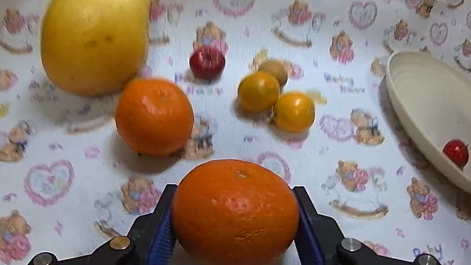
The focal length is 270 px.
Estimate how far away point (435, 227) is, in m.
0.137
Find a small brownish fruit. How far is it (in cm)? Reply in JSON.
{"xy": [273, 70], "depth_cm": 20.1}
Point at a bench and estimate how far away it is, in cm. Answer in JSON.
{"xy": [13, 179], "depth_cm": 13.0}
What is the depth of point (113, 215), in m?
0.129
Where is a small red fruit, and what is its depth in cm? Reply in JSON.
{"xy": [206, 63], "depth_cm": 20.0}
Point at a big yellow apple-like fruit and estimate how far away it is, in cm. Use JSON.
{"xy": [95, 32], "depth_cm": 13.4}
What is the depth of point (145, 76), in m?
0.210
